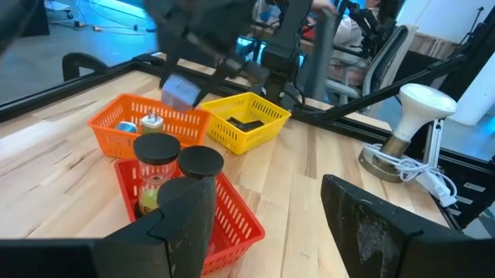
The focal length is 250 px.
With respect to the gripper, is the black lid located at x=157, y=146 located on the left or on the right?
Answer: For the black lid located at x=157, y=146, it's left.
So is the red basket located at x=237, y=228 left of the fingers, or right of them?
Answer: left
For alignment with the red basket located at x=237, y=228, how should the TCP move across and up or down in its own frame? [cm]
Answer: It's 2 cm to the left and 13 cm down.
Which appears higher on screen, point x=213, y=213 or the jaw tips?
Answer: The jaw tips are higher in the picture.
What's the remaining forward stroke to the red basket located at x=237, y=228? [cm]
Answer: 13 cm from the fingertips.
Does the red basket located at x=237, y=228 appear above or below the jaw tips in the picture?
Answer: The red basket located at x=237, y=228 appears below the jaw tips in the picture.
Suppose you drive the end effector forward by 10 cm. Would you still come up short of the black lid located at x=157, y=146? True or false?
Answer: true
